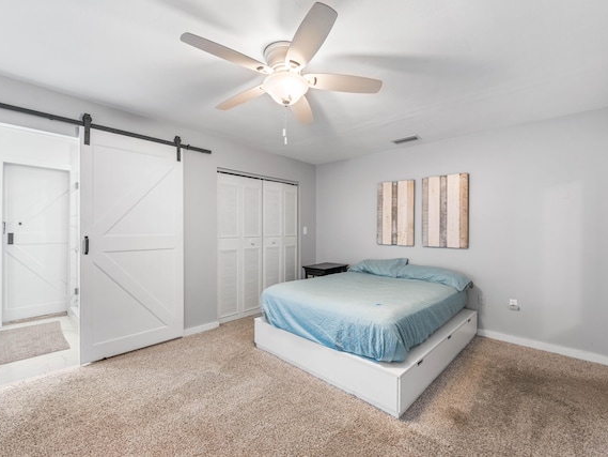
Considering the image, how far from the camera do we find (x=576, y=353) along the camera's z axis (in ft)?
9.26

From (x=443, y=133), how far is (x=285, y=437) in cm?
344

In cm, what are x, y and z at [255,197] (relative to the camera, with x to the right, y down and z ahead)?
(-70, -46, 437)

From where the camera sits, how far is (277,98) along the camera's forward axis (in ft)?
6.44

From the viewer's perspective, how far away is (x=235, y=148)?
4010mm

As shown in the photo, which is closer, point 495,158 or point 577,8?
point 577,8

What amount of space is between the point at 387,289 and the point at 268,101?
2.18 metres

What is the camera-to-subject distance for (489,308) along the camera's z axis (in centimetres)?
336

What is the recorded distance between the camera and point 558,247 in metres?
2.93

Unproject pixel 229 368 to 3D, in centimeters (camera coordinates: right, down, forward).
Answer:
(-67, 125, 266)

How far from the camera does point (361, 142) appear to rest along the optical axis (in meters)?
3.91

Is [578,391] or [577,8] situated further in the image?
[578,391]

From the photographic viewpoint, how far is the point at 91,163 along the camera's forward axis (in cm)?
281

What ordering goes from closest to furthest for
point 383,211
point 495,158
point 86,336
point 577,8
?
point 577,8
point 86,336
point 495,158
point 383,211

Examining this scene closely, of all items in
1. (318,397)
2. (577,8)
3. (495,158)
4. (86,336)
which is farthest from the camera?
(495,158)

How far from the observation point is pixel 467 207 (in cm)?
352

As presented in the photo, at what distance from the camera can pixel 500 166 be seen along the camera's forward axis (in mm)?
3293

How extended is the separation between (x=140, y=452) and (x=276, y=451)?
763 millimetres

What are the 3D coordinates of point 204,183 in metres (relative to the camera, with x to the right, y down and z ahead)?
(-1.23, -0.56, 3.70)

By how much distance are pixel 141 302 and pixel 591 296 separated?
14.7ft

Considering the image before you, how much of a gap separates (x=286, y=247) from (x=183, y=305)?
1.85 m

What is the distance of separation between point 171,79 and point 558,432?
3.63m
